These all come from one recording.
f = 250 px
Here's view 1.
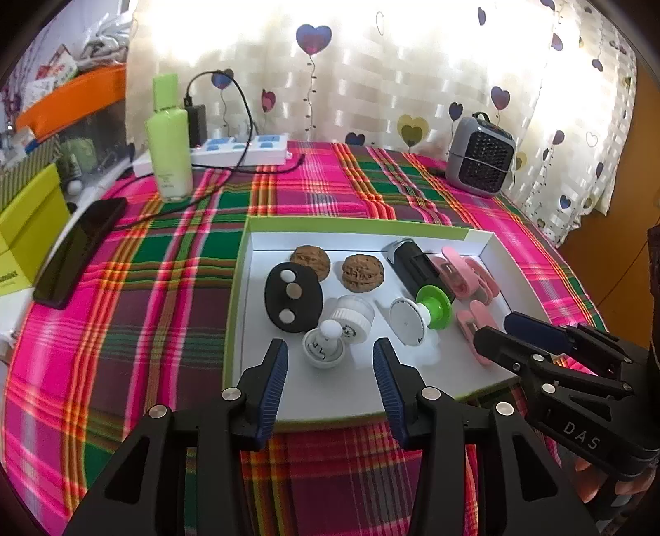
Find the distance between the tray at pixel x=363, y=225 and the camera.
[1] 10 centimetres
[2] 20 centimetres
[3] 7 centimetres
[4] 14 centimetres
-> 2
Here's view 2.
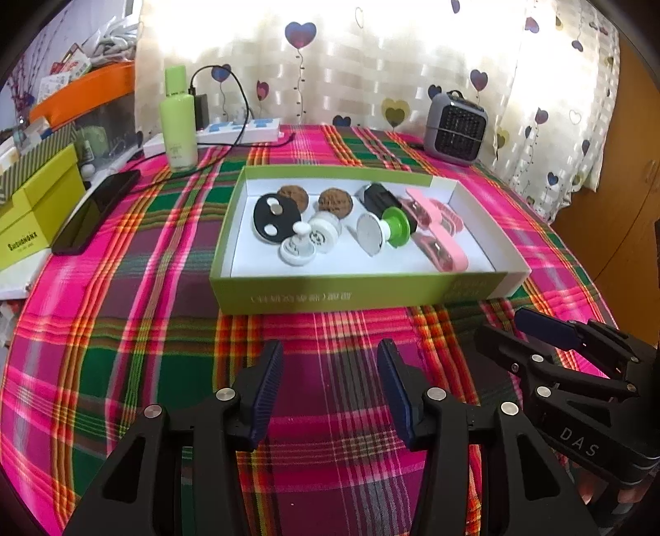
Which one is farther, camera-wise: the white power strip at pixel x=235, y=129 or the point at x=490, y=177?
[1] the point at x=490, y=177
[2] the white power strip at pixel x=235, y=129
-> 1
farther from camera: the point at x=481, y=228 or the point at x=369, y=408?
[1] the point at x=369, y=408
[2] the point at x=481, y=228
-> 2
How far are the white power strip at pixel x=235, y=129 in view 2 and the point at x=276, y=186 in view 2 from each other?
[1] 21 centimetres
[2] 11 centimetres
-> 1
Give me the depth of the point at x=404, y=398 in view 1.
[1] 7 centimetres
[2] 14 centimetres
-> 1
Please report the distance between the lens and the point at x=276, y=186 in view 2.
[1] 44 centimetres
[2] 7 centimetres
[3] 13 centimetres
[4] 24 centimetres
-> 4
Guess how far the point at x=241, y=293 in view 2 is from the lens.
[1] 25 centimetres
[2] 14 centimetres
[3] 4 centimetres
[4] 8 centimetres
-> 2
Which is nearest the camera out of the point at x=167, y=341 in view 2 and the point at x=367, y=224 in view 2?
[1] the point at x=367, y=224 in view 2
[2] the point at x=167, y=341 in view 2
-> 2
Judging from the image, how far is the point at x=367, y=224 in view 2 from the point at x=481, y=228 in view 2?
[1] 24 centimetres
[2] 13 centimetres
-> 2
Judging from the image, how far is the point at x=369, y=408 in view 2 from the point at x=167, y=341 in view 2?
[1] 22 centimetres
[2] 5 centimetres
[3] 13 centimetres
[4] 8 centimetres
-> 3
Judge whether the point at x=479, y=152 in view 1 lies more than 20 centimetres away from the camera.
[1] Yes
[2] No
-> 1
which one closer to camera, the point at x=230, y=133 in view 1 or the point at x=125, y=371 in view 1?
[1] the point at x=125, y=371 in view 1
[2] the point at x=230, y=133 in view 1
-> 1
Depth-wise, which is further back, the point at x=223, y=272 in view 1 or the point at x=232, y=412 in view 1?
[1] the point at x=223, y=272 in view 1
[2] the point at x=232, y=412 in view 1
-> 1
